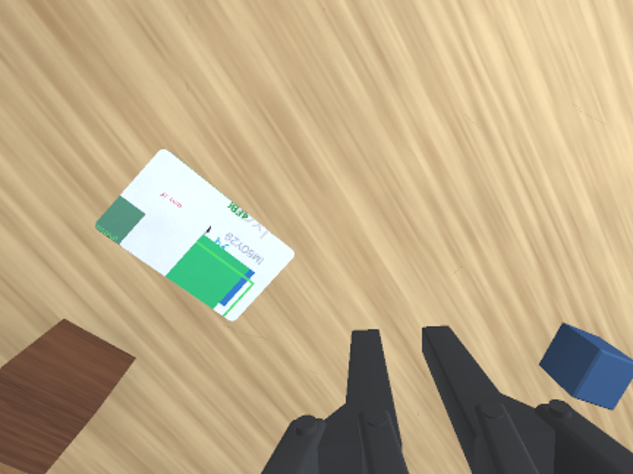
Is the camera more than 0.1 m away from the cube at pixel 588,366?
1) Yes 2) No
1
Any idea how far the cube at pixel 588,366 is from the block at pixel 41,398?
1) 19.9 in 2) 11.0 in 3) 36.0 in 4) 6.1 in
2
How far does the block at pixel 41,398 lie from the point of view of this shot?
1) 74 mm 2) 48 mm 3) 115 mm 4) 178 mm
4
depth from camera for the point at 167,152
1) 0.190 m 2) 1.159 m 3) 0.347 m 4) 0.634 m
1
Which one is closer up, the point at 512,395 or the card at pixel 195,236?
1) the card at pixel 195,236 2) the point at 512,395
1
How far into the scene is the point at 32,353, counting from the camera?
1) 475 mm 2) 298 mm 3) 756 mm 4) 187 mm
4
